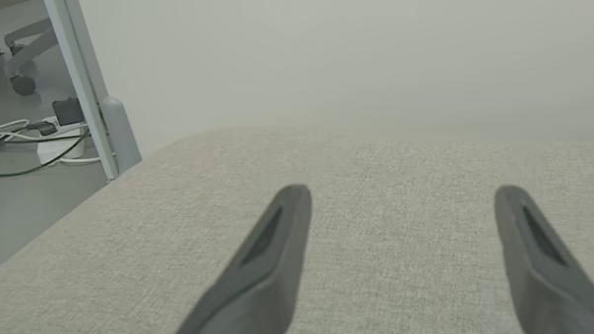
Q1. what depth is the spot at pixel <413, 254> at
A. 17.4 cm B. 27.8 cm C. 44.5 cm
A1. B

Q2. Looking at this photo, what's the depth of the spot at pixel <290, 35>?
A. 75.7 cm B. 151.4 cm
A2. A

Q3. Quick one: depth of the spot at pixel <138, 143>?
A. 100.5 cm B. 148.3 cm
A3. A

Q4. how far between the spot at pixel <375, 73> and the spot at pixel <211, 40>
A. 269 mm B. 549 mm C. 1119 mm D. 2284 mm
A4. A

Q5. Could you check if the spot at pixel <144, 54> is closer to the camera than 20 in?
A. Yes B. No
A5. B

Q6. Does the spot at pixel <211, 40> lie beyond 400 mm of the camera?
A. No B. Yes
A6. B

